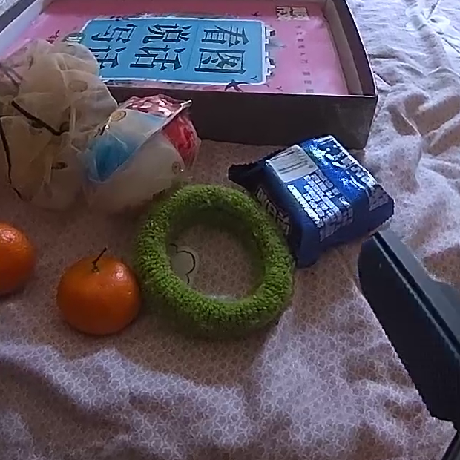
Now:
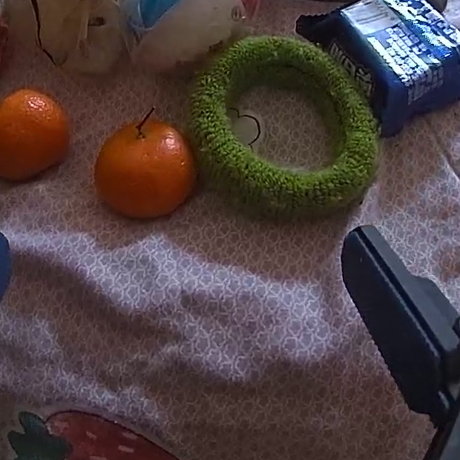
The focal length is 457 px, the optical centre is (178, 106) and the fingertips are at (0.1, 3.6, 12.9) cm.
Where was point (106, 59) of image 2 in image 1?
[66, 199]
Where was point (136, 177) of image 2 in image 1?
[92, 302]
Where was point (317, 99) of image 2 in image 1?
[244, 238]
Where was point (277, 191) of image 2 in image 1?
[206, 316]
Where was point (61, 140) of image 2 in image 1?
[28, 267]
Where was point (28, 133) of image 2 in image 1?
[0, 260]
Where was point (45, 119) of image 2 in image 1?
[15, 250]
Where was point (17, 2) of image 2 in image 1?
out of view
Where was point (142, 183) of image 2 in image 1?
[96, 307]
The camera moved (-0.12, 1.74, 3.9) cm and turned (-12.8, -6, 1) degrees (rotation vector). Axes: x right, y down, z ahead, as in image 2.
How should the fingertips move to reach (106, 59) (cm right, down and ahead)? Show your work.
In image 1: (66, 199)
Lens distortion: too large to triangulate
Estimated depth ≈ 20.7 cm
Right of the camera = (x - centre x) * depth / focal length = (106 - 178) * 20.7 / 457 = -3.3 cm
Down from the camera = (y - centre y) * depth / focal length = (59 - 106) * 20.7 / 457 = -2.1 cm
From the fingertips = (right, down, depth) - fingertips = (-3.3, -2.1, 20.7) - (0.1, 3.6, 12.9) = (-3.4, -5.7, 7.8) cm
Would the fingertips close on that exact spot? no
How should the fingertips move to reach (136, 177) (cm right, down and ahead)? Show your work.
In image 1: (92, 302)
Lens distortion: too large to triangulate
Estimated depth ≈ 15.8 cm
Right of the camera = (x - centre x) * depth / focal length = (136 - 178) * 15.8 / 457 = -1.5 cm
Down from the camera = (y - centre y) * depth / focal length = (177 - 106) * 15.8 / 457 = 2.5 cm
From the fingertips = (right, down, depth) - fingertips = (-1.5, 2.5, 15.8) - (0.1, 3.6, 12.9) = (-1.6, -1.1, 2.9) cm
Would the fingertips close on that exact spot? no
